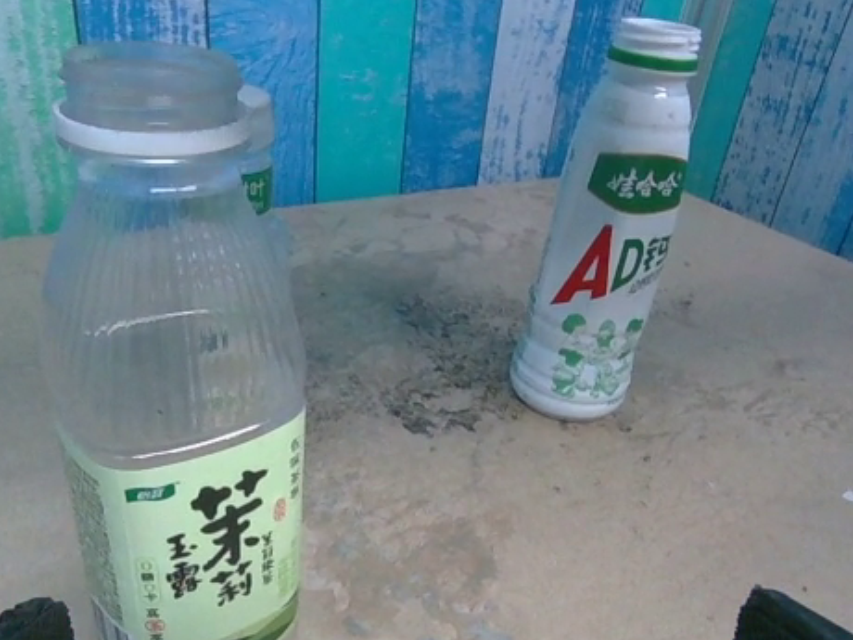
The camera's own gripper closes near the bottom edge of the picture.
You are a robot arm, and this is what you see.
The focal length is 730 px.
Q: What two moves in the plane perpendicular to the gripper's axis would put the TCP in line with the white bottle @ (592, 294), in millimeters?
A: right by 95, down by 51
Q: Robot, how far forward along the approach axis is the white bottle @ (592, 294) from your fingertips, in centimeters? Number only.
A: 27.0
